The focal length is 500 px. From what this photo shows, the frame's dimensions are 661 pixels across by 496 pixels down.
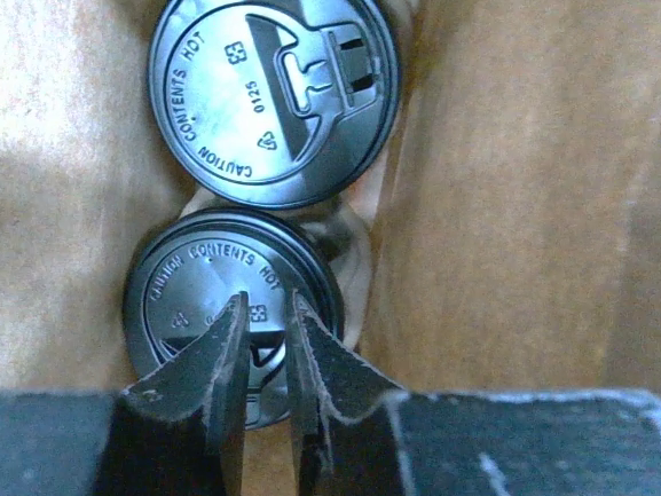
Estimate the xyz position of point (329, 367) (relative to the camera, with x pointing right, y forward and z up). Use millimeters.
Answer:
(0, 90, -21)

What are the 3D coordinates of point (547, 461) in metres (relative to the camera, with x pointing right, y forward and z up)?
(0.014, 0.033, -0.013)

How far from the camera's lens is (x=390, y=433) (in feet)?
0.122

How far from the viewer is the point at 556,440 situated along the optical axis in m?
0.034

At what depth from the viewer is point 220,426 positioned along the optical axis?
7.6 centimetres

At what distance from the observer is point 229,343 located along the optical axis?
0.330ft

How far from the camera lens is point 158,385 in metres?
0.078

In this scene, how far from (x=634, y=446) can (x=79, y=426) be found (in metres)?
0.036

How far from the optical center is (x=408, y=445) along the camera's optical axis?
3.4 cm

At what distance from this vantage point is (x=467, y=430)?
0.110 feet

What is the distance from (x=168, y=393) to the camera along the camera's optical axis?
7.4 cm

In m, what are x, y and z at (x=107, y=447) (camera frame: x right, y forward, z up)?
(-0.016, 0.034, -0.014)

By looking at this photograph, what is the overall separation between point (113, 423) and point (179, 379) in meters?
0.048

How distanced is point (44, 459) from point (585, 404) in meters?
0.036

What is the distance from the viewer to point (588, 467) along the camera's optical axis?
1.29 inches
